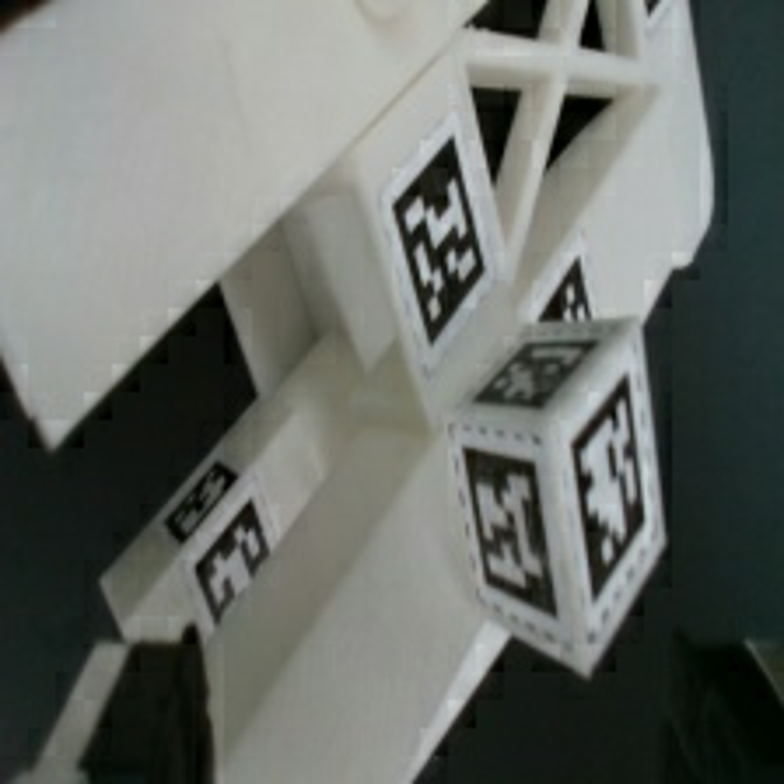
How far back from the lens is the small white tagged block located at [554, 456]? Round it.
Estimated at 10 centimetres.

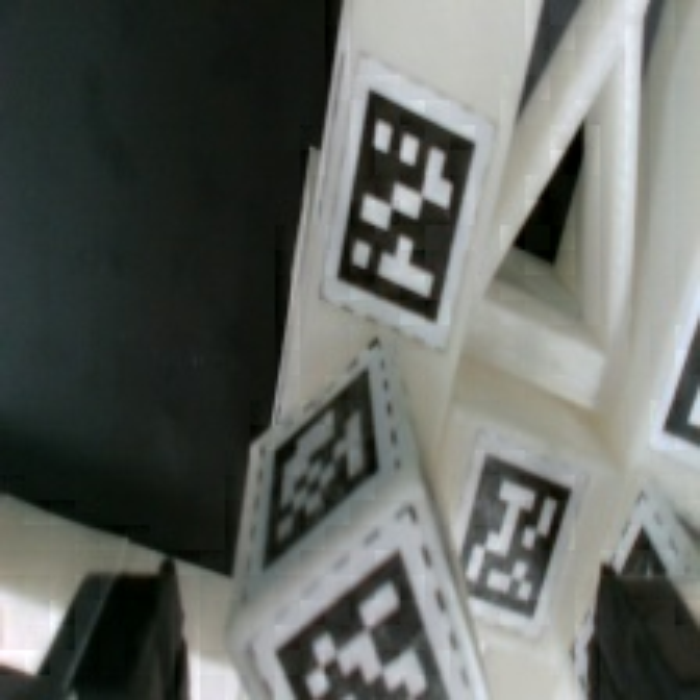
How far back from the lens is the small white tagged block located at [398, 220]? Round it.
Estimated at 9 centimetres.

